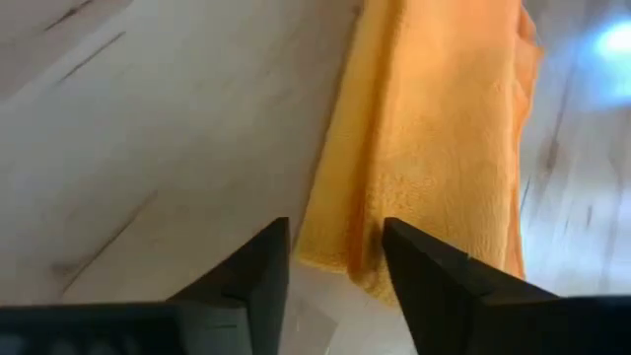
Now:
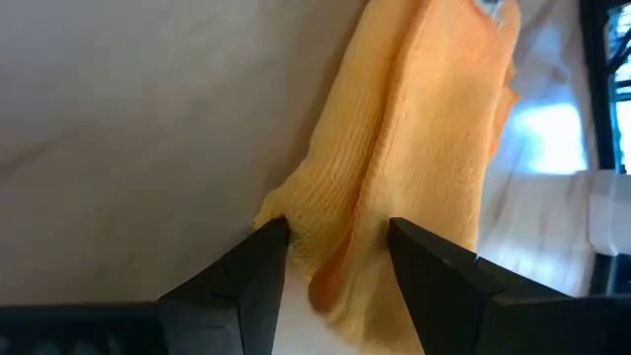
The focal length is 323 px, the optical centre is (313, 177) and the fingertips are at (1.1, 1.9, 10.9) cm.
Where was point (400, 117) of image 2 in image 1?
[395, 111]
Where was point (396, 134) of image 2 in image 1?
[394, 125]
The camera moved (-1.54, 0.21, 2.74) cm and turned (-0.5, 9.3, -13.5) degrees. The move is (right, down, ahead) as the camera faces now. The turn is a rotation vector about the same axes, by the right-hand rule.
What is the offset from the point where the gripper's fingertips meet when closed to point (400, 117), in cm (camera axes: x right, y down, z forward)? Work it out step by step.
Same point in image 1: (395, 111)
Lens distortion: small
Corrected for the turn = (395, 111) rotated by (0.5, -9.3, 13.5) degrees = (354, 124)
Disparity in x = 354 - 400 = -46 px
Pixels from centre = 354 - 313 = 41 px
Depth = (focal length · move right - pixels from centre · move ahead) / disparity = (323 · (-1.54) - 41 · 2.74) / (-46) = (-497.42 - 112.34) / (-46) = -609.76 / (-46) = 13.3 cm
Right of the camera = (x - centre x) · depth / focal length = (400 - 313) · 13.3 / 323 = 3.6 cm
Down from the camera = (y - centre y) · depth / focal length = (117 - 177) · 13.3 / 323 = -2.5 cm
From the fingertips = (right, down, depth) - fingertips = (3.6, -2.5, 13.3) - (1.1, 1.9, 10.9) = (2.5, -4.4, 2.4) cm
Between the fingers? no
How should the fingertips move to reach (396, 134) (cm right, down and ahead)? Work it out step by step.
Same point in image 1: (394, 125)
Lens distortion: small
Corrected for the turn = (394, 125) rotated by (0.5, -9.3, 13.5) degrees = (350, 137)
Disparity in x = 350 - 396 = -46 px
Pixels from centre = 350 - 313 = 37 px
Depth = (focal length · move right - pixels from centre · move ahead) / disparity = (323 · (-1.54) - 37 · 2.74) / (-46) = (-497.42 - 101.38) / (-46) = -598.8 / (-46) = 13.0 cm
Right of the camera = (x - centre x) · depth / focal length = (396 - 313) · 13.0 / 323 = 3.3 cm
Down from the camera = (y - centre y) · depth / focal length = (134 - 177) · 13.0 / 323 = -1.7 cm
From the fingertips = (right, down, depth) - fingertips = (3.3, -1.7, 13.0) - (1.1, 1.9, 10.9) = (2.2, -3.6, 2.1) cm
Between the fingers? no
